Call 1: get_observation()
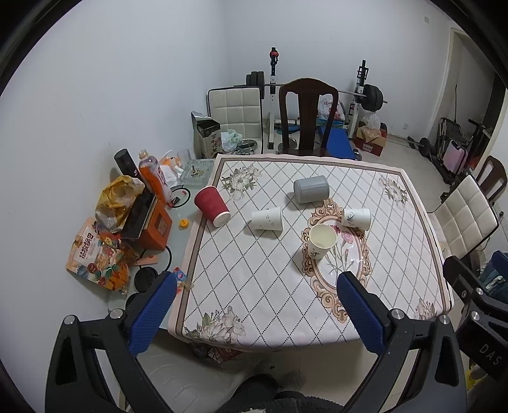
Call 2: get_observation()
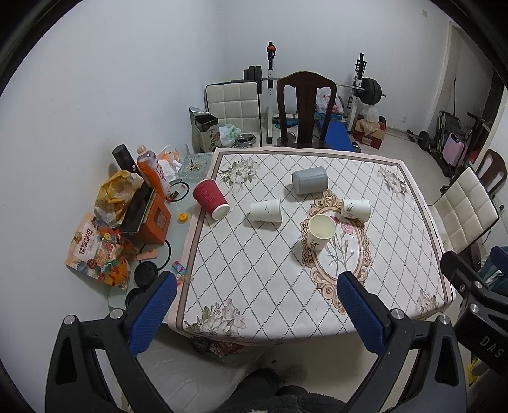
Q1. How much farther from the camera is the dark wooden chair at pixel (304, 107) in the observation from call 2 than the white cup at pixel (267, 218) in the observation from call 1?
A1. 62.5 centimeters.

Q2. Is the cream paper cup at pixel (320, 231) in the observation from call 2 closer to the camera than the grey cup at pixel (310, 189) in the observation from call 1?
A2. Yes.

